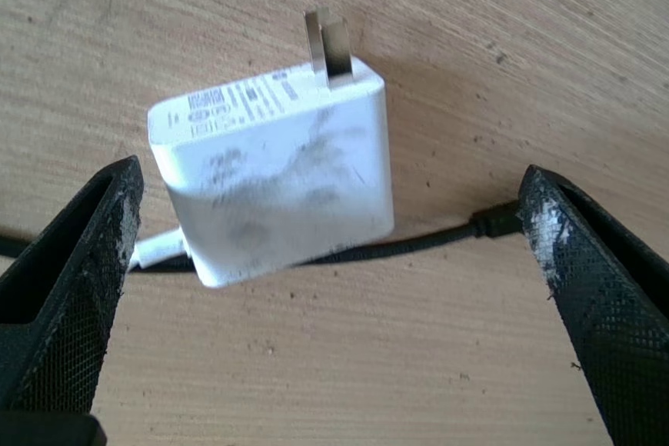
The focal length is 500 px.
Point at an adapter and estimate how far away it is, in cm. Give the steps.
Location: (275, 171)
Edges: (164, 181), (386, 114)
Size in pixels = sqrt((386 - 164)^2 + (181 - 114)^2) = 232 px
Physical size: about 5.5 cm
Depth = focal length * physical size / size in pixels = 500 * 5.5 / 232 = 11.9 cm
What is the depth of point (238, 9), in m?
0.14
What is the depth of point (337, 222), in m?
0.13
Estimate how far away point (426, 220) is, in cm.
19.8
